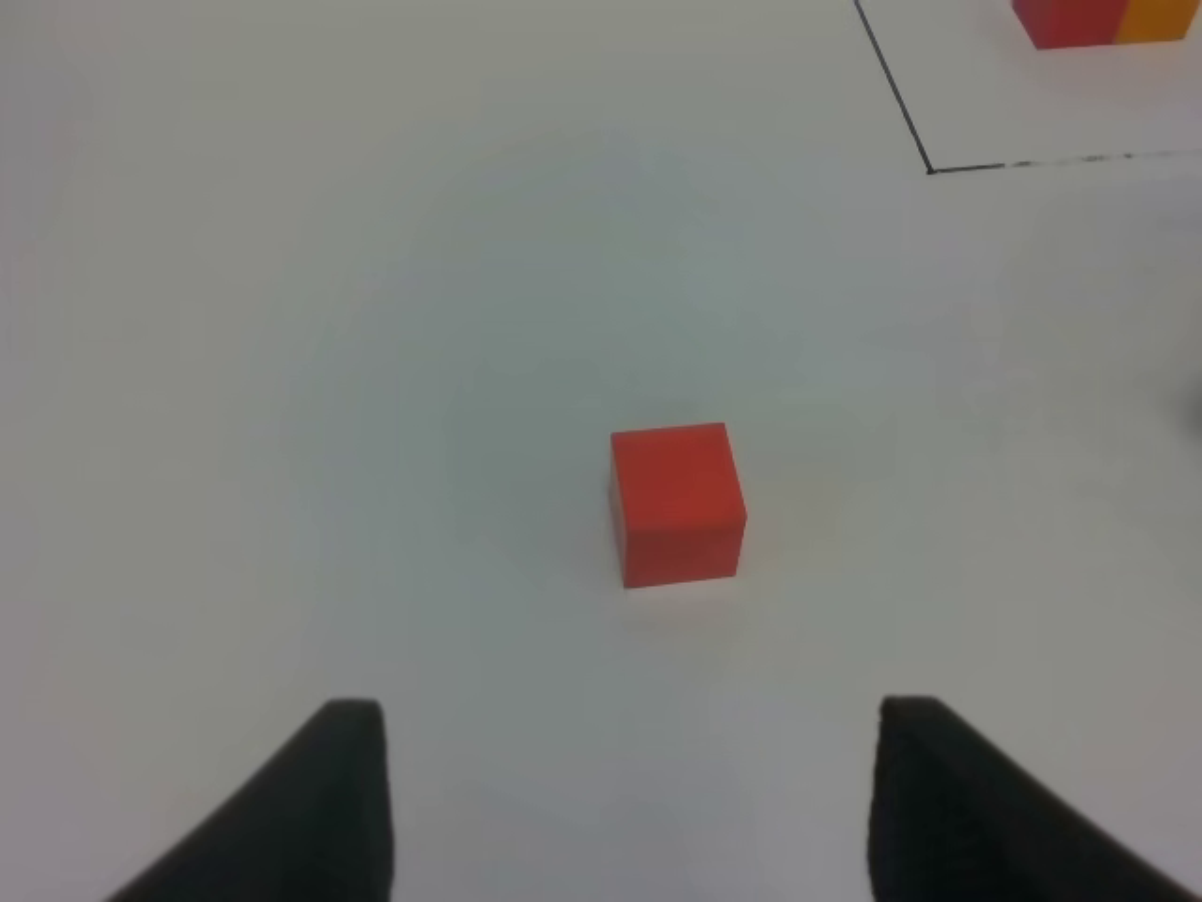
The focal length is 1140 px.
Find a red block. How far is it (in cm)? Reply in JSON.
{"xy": [677, 500], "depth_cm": 35.3}
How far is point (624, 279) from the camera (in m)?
0.478
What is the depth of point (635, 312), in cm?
46.5
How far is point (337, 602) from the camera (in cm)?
37.4
